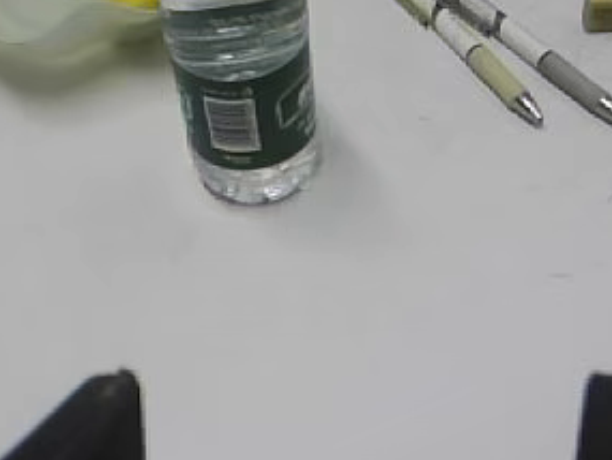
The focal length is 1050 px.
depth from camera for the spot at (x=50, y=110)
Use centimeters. 52.1 centimeters
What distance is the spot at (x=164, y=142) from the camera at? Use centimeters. 50.1 centimeters
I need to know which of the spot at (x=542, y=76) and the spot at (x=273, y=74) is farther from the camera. the spot at (x=542, y=76)
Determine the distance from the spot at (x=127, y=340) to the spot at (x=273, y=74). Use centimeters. 12.2 centimeters
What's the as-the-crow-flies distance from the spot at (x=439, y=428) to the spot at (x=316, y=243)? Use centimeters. 10.1 centimeters
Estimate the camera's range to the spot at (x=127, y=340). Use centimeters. 43.0 centimeters
